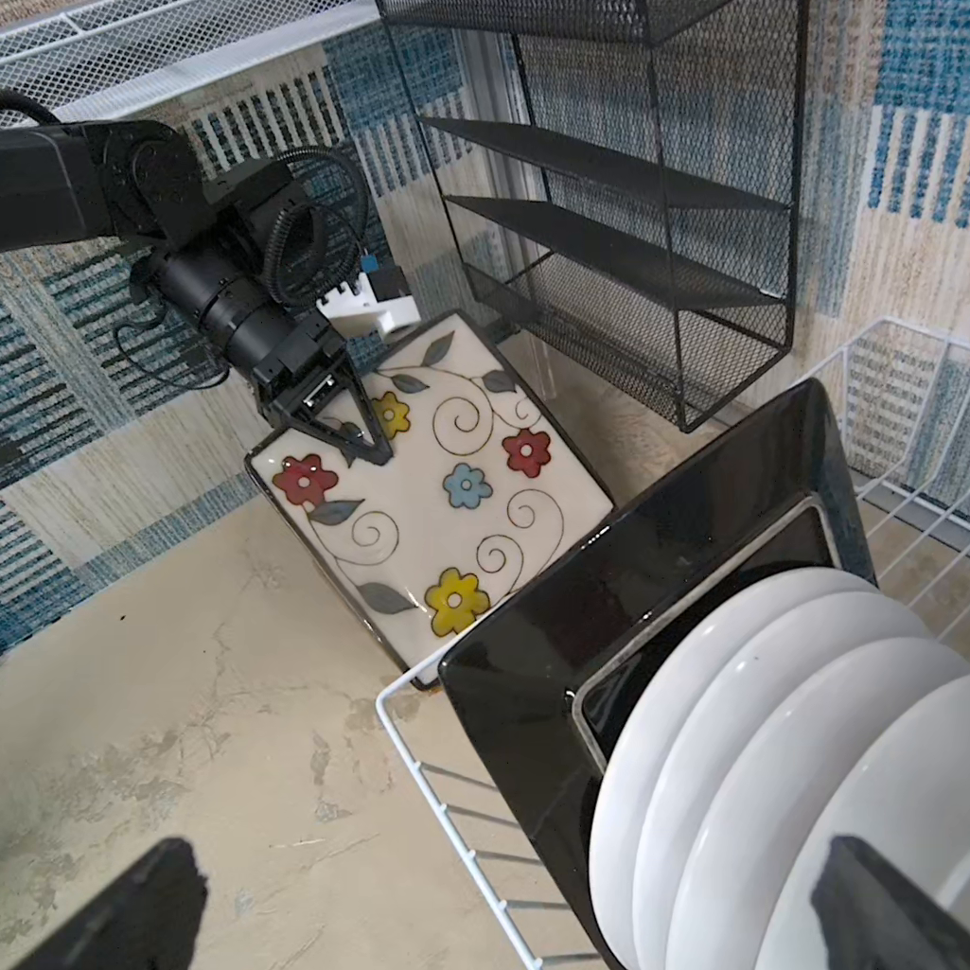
Measured against the round white plate at [857, 694], the cream flowered square plate at [429, 532] falls to the left in the image.
the depth move for the cream flowered square plate at [429, 532] to reach the round white plate at [857, 694], relative to the camera, is closer
For the cream flowered square plate at [429, 532] versus the round white plate at [857, 694] in the camera frame, the vertical direction is up.
